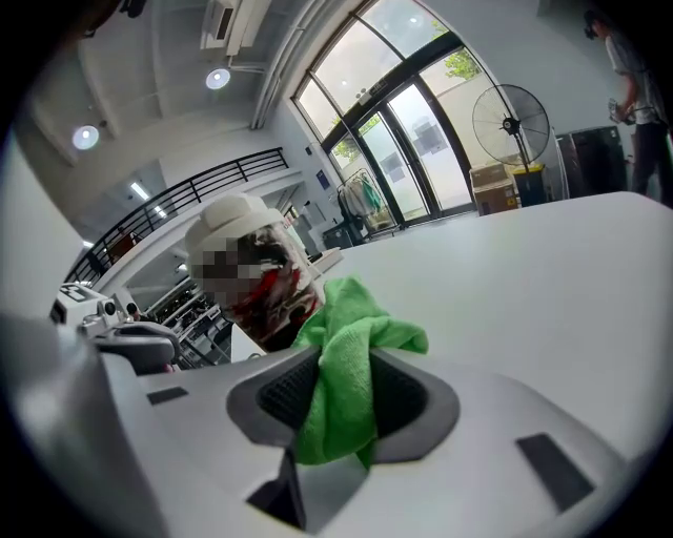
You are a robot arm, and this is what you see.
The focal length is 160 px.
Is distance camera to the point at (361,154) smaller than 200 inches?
Yes
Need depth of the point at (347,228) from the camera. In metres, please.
3.729
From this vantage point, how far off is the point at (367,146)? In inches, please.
108.5
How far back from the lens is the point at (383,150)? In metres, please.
2.617
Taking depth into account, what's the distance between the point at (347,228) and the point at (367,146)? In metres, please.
1.859
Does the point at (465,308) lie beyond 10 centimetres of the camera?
Yes
